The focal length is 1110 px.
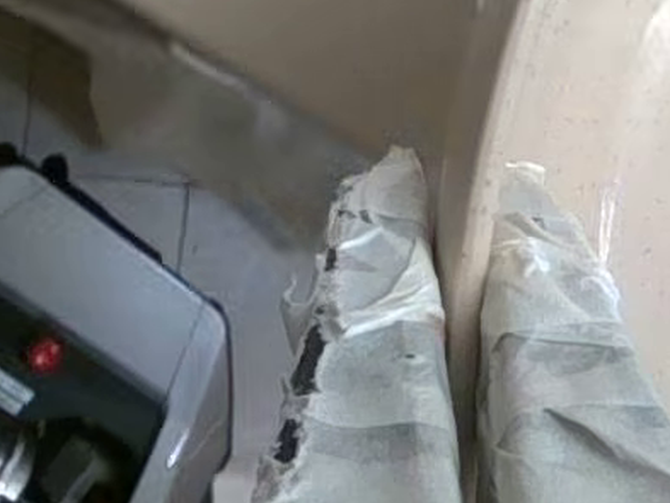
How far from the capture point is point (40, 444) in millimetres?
964

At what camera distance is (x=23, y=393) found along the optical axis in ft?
3.076

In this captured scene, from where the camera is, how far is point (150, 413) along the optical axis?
3.249ft

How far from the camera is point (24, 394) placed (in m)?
0.940

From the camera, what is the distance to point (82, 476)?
3.238 feet

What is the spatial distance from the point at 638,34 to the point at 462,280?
5.9 cm

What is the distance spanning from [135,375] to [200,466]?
123 mm

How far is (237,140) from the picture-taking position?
0.738 metres

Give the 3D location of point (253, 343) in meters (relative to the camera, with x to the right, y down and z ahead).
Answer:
(-0.094, 0.109, 1.308)

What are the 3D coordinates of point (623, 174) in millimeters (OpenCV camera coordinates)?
(43, -11, 164)

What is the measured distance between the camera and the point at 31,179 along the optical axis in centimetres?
88.8

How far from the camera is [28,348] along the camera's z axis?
92.6 cm

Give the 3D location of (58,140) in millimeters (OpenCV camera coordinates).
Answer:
(-280, -113, 1142)

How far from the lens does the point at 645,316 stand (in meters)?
0.171
